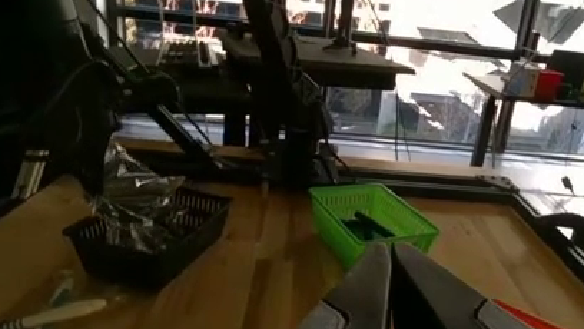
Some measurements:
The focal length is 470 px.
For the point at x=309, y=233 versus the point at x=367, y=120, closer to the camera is the point at x=309, y=233.
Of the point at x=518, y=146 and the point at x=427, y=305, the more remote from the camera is the point at x=518, y=146.
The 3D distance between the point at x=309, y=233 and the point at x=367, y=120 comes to 301.3 cm.
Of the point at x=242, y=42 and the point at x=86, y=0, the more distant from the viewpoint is the point at x=242, y=42.
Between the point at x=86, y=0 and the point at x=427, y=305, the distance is 75.6 cm.
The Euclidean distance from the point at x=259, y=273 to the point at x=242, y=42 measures 89.8 cm.
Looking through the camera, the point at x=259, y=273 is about 51.9 cm away.
